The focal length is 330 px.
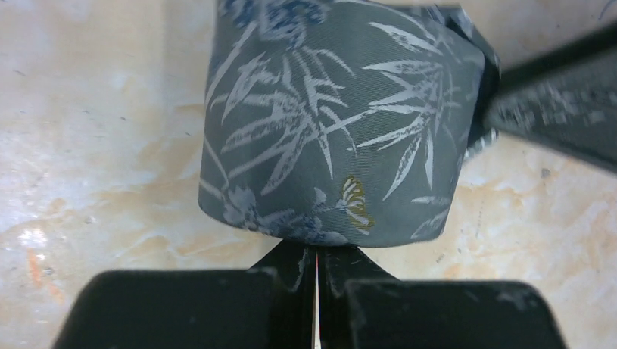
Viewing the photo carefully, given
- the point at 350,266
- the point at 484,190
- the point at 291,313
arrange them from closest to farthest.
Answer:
the point at 291,313
the point at 350,266
the point at 484,190

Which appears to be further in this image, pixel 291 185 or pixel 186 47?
pixel 186 47

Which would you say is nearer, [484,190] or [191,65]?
[191,65]

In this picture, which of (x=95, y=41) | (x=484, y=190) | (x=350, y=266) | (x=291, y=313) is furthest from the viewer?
(x=484, y=190)

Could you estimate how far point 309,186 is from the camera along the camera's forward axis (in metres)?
0.089

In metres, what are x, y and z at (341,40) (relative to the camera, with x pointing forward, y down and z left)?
(0.085, -0.035, -0.009)

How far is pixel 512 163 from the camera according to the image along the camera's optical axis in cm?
18.5

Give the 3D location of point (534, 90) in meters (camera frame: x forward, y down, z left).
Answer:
(0.117, -0.031, -0.084)

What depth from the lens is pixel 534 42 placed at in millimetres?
174

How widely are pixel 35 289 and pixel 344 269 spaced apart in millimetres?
123

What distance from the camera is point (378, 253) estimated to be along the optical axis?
0.170m

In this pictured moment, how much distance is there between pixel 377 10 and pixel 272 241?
4.14 inches

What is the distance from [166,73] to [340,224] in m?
0.089

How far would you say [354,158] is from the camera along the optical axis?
89mm

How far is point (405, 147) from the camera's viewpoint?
0.092 meters

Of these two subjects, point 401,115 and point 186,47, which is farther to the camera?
point 186,47

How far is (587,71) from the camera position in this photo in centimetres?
10.8

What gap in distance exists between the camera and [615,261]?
0.231 metres

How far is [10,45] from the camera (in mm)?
111

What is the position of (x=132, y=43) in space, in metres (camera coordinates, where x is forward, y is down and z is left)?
(0.121, -0.048, 0.065)

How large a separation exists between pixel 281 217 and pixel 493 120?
9.7 cm

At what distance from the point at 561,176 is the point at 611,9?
101mm

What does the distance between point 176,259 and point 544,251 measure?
221 mm
